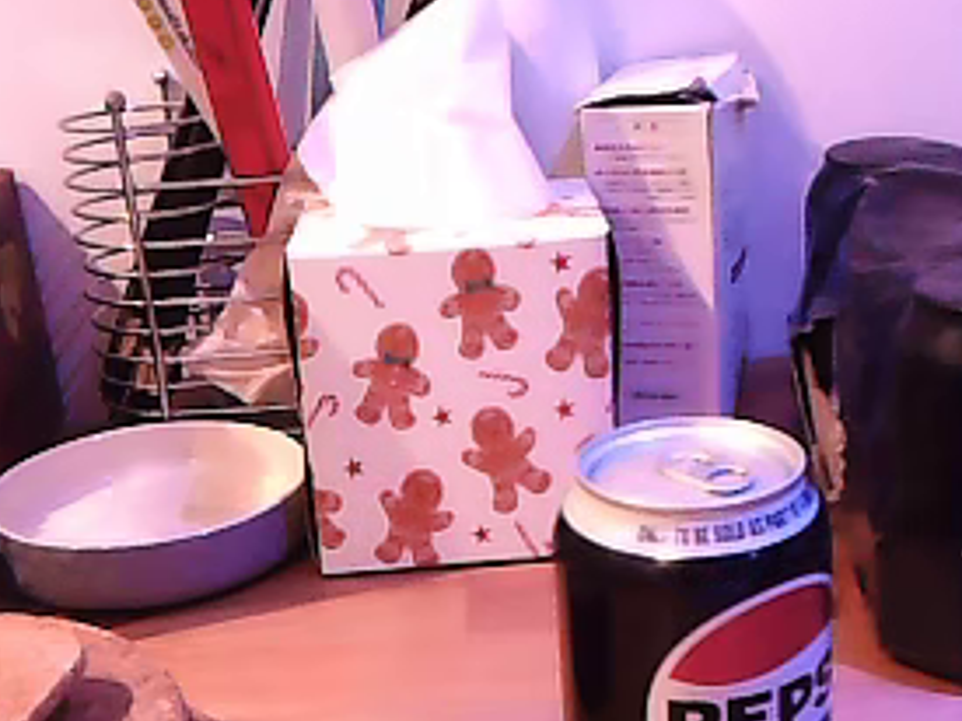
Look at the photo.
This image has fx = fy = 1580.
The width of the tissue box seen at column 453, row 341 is 0.106 meters.
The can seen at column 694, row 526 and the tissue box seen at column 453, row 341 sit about 0.220 meters from each other.
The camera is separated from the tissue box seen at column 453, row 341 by 0.539 meters.
